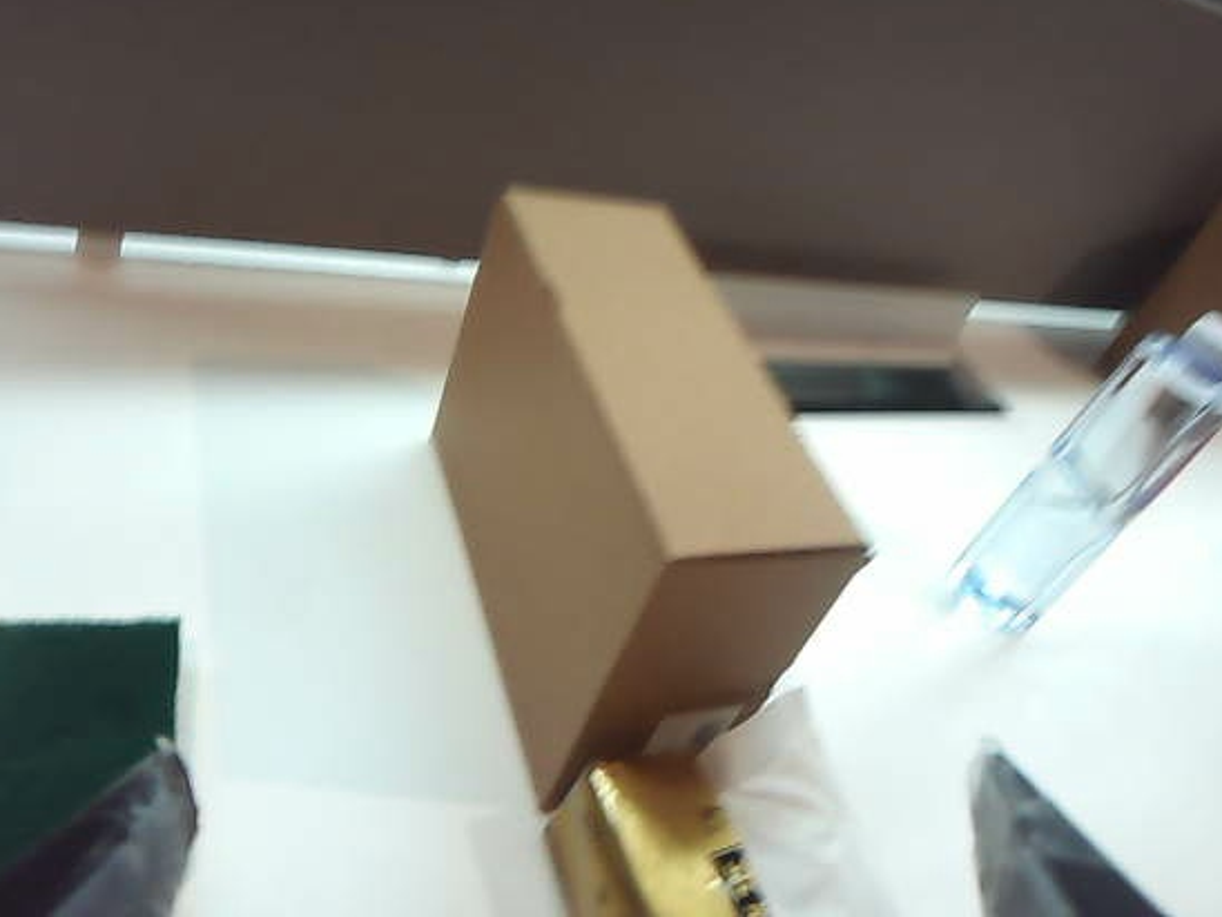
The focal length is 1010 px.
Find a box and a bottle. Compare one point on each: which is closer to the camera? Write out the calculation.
Box: pixel (663, 547), depth ≈ 34.7 cm
Bottle: pixel (1174, 393), depth ≈ 54.7 cm
Depths: 34.7 < 54.7
Answer: box
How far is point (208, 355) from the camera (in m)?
0.58
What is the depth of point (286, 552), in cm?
49.5
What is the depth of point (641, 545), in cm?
35.9
